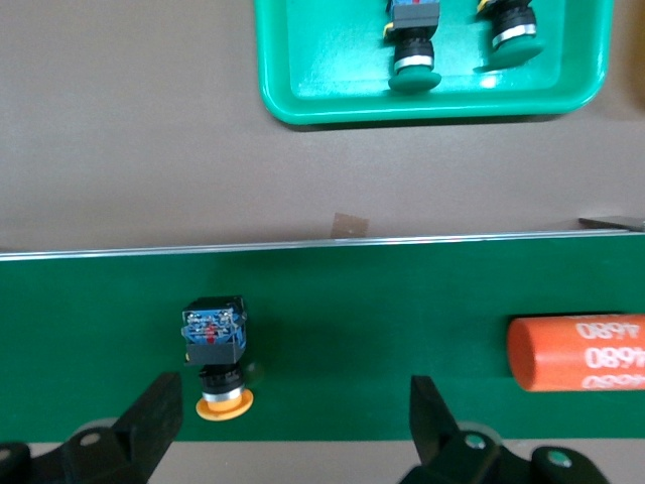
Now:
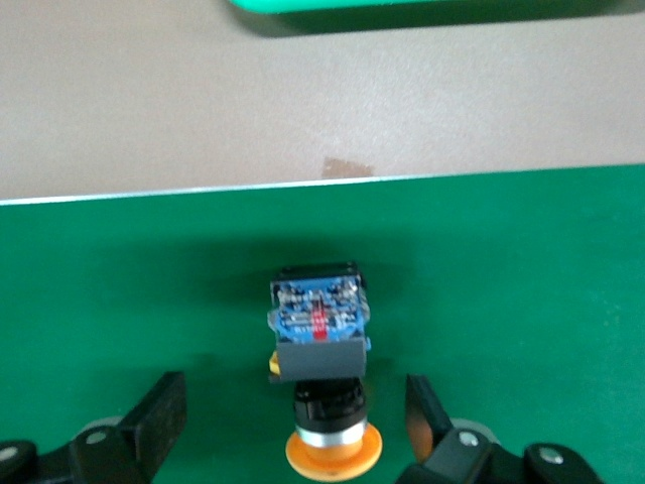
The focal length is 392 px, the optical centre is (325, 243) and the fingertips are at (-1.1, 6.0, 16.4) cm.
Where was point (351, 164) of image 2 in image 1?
[353, 217]
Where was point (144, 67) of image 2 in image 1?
[209, 149]
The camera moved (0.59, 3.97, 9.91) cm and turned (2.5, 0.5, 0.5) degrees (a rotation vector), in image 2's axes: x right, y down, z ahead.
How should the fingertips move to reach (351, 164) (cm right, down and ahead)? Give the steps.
In image 1: (353, 217)
Lens distortion: small
With the camera's turn undone = (353, 217) rotated by (-2.5, -0.5, -0.5) degrees = (349, 234)
Parallax in y = 234 - 164 = 70 px
Pixels from centre = 234 - 243 = -9 px
Depth = (focal length * move down - pixels from centre * move ahead) / parallax = (392 * 3.97 - (-9) * 9.91) / 70 = (1556.24 - (-89.19)) / 70 = 1645.43 / 70 = 23.5 cm
Right of the camera = (x - centre x) * depth / focal length = (351 - 325) * 23.5 / 392 = 1.6 cm
Down from the camera = (y - centre y) * depth / focal length = (164 - 243) * 23.5 / 392 = -4.7 cm
Offset = (right, down, depth) - fingertips = (1.6, -4.7, 23.5) - (-1.1, 6.0, 16.4) = (2.7, -10.7, 7.1) cm
Would the fingertips close on that exact spot? no
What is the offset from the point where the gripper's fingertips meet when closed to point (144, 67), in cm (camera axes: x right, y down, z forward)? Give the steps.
In image 1: (209, 149)
Lens distortion: small
With the camera's turn undone = (209, 149) rotated by (-2.5, -0.5, -0.5) degrees = (206, 168)
Parallax in y = 168 - 67 = 101 px
Pixels from centre = 168 - 243 = -75 px
Depth = (focal length * move down - pixels from centre * move ahead) / parallax = (392 * 3.97 - (-75) * 9.91) / 101 = (1556.24 - (-743.25)) / 101 = 2299.49 / 101 = 22.8 cm
Right of the camera ~ -10.6 cm
Down from the camera ~ -10.4 cm
Offset = (right, down, depth) - fingertips = (-10.6, -10.4, 22.8) - (-1.1, 6.0, 16.4) = (-9.5, -16.4, 6.4) cm
Would the fingertips close on that exact spot? no
